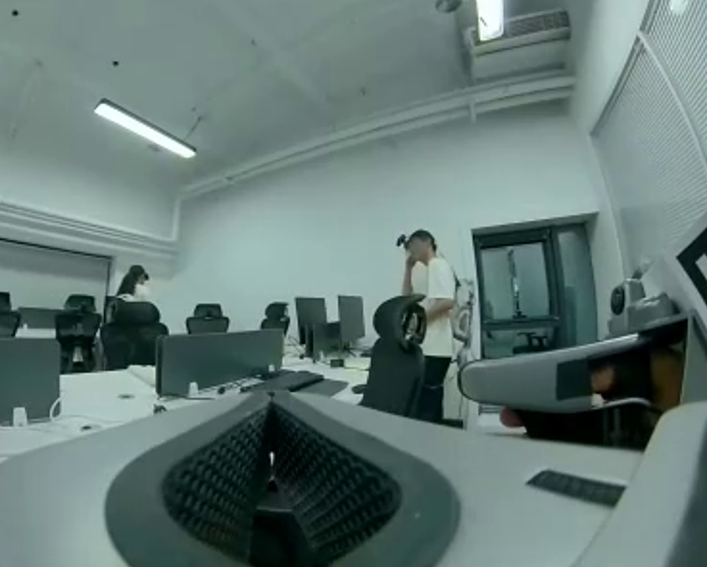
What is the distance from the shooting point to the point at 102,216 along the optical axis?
263.2 cm

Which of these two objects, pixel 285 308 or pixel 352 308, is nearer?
pixel 352 308

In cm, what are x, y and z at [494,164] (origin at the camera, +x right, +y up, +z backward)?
(139.5, 108.9, -266.6)

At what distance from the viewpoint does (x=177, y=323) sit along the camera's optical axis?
12.378 feet

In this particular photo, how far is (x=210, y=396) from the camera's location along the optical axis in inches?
41.08

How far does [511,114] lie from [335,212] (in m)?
2.103

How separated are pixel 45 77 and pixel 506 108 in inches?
183.98

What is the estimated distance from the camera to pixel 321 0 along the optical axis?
1.761 m

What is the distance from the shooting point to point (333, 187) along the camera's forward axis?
3195 millimetres

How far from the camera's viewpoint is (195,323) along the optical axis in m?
2.945

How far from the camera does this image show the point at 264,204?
11.428 feet

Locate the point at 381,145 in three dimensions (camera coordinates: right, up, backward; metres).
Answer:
(0.359, 1.500, -3.052)

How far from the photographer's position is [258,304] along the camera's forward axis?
3.341m

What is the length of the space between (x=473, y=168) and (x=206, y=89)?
9.364ft

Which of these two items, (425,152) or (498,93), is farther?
(425,152)

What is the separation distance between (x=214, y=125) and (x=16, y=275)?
3143 mm

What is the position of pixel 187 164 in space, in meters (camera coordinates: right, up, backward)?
(-2.376, 1.764, -3.551)

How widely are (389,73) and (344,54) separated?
0.552m

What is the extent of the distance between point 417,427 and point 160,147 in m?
3.795

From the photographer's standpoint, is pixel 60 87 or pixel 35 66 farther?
pixel 60 87

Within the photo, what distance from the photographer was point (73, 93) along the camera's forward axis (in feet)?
5.535
